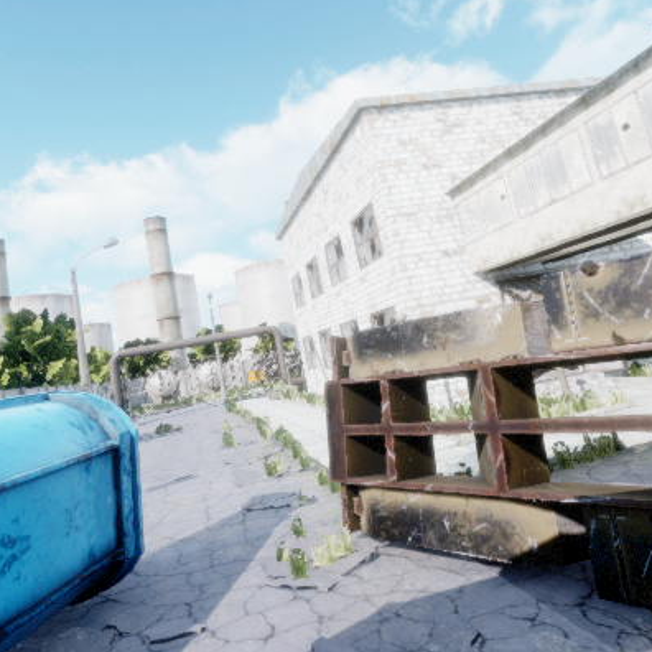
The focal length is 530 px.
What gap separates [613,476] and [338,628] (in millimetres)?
5609

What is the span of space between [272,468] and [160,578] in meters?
5.67

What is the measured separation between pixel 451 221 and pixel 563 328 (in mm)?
13972

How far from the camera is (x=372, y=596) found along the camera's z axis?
6208mm

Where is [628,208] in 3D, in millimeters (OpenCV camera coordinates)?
(6781, -2745, 12442)

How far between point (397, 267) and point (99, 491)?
13.7 metres

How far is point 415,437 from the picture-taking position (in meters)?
7.45

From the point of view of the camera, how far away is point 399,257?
60.6ft

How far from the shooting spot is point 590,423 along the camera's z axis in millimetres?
5406

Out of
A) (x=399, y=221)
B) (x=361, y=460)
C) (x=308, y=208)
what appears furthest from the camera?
(x=308, y=208)

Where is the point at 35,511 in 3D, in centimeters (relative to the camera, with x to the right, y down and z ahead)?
(-310, 194, 555)

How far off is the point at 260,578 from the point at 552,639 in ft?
11.8

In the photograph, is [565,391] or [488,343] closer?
[488,343]

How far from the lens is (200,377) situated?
209 feet

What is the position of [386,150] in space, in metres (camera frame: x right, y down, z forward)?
(2.13, -6.39, 18.73)

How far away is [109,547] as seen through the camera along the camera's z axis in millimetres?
6818

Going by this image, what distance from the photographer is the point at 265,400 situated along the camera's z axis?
39.2 metres

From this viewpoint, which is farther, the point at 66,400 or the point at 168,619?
the point at 66,400

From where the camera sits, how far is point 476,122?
1977cm

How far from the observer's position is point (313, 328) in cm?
3166

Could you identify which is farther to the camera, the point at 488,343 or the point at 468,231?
the point at 468,231

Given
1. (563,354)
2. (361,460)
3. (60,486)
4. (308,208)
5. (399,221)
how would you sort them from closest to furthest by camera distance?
1. (563,354)
2. (60,486)
3. (361,460)
4. (399,221)
5. (308,208)

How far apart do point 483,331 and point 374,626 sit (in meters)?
3.33
